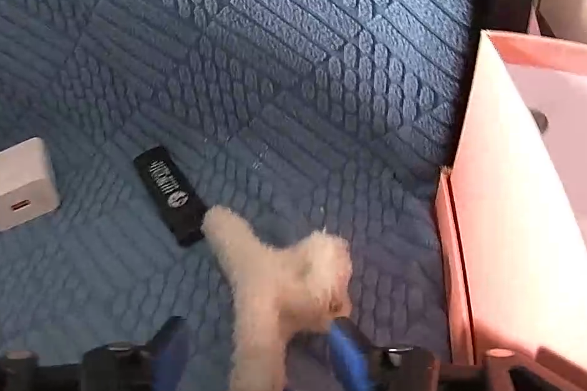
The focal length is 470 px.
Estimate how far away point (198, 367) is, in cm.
19.0
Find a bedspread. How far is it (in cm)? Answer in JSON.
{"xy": [220, 18], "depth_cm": 21.3}
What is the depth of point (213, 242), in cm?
22.6
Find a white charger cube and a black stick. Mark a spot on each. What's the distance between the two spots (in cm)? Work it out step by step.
White charger cube: at (20, 183), depth: about 24.3 cm
Black stick: at (168, 196), depth: about 24.7 cm
Gap across the image: about 8.8 cm
Depth gap = 24.7 - 24.3 = 0.4 cm
Total distance = sqrt(gap across the image^2 + depth gap^2) = sqrt(8.8^2 + 0.4^2) = 8.8 cm
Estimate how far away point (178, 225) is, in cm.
23.5
